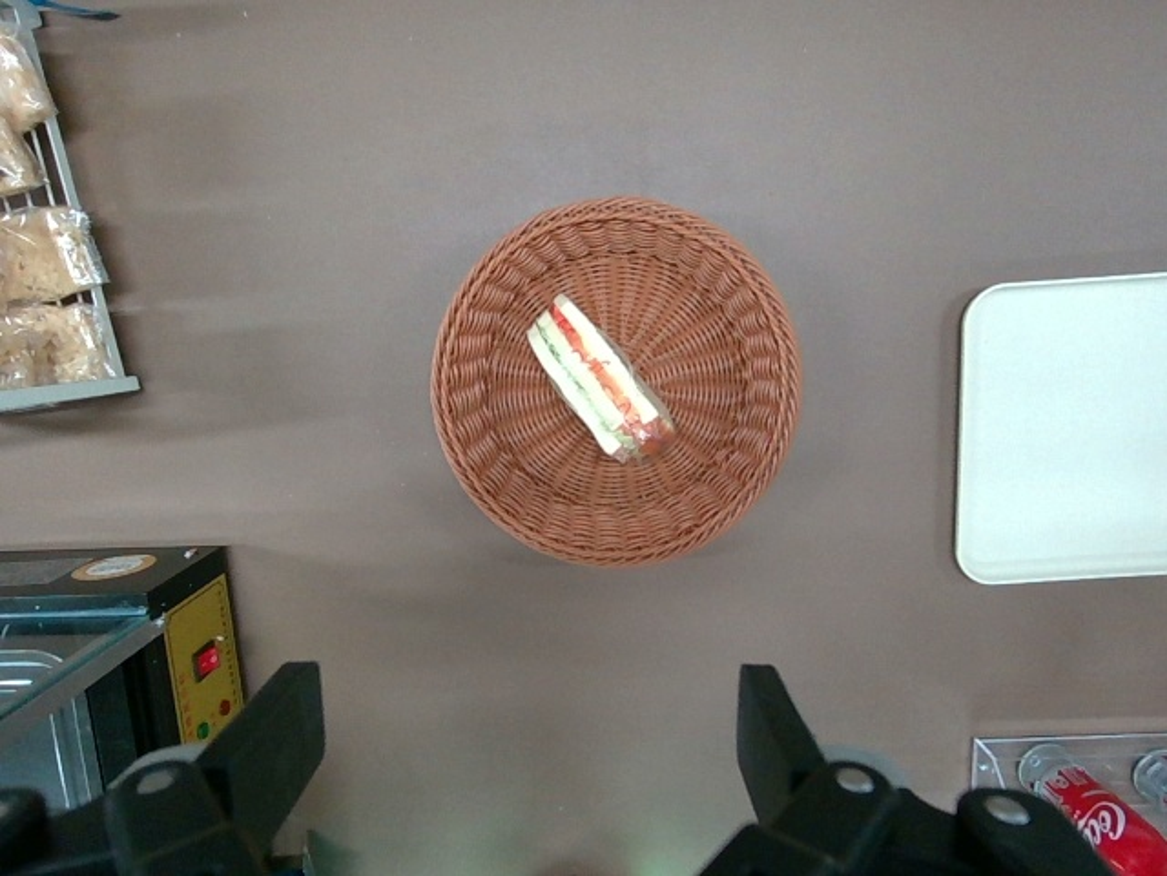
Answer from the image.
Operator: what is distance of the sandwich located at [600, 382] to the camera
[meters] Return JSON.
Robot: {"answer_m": 0.51}
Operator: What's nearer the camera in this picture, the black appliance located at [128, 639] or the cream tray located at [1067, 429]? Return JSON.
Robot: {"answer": "black appliance"}
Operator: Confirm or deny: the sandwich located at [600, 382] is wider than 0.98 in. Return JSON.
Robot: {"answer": true}
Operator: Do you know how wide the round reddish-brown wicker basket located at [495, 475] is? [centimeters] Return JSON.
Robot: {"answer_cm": 29}
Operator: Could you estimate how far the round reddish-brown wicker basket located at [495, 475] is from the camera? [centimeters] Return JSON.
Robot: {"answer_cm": 60}
